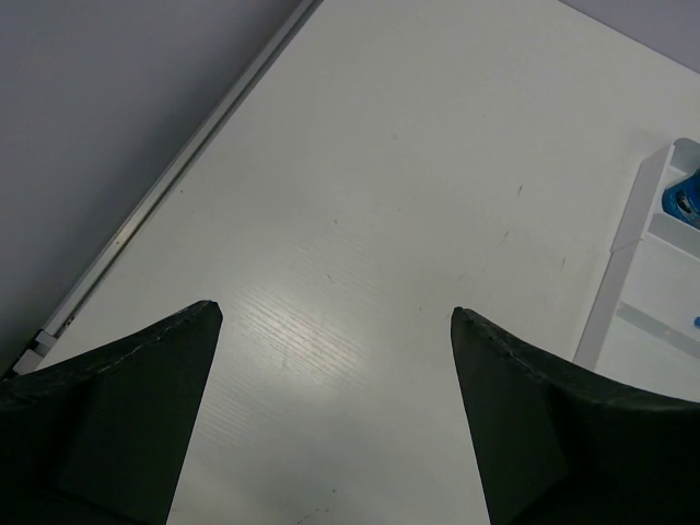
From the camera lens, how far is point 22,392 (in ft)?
0.232

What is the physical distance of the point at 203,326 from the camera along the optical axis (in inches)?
5.43

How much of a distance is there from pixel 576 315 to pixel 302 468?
0.293 metres

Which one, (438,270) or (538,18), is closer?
(438,270)

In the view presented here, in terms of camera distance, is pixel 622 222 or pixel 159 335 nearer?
pixel 159 335

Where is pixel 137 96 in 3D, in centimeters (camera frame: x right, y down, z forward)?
(-18.3, -14.6, 36.7)

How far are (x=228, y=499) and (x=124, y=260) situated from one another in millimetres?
226

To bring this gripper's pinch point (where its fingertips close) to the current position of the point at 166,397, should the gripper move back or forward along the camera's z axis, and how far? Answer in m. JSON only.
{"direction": "back", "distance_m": 0.039}

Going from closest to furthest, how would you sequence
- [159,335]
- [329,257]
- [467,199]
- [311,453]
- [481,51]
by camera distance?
[159,335] → [311,453] → [329,257] → [467,199] → [481,51]

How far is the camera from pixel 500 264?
1.383 feet

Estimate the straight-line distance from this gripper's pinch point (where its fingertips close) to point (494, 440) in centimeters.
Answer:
6.7

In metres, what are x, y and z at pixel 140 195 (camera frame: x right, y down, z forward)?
(-0.209, -0.071, 0.426)

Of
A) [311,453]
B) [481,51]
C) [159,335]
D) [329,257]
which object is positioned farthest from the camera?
[481,51]

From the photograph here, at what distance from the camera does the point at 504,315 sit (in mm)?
408

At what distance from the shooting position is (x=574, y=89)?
1.599 feet

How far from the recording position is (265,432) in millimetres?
361

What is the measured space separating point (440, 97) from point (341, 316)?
264 millimetres

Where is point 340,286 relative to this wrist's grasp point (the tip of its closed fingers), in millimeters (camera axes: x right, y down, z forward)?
(-3, 1, 252)

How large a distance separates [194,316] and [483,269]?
0.339m

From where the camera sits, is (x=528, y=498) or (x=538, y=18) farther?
(x=538, y=18)

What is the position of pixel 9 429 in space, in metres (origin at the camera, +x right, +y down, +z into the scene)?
(-0.048, 0.023, 0.060)

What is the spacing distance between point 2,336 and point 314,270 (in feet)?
0.877

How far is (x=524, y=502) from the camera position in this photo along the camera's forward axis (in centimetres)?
8.6

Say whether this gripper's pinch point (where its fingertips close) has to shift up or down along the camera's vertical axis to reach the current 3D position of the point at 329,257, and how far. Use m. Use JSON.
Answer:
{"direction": "up", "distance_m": 0.025}

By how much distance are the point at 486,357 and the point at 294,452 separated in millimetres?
294

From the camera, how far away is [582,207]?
44.7cm

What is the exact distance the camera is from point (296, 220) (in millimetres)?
415
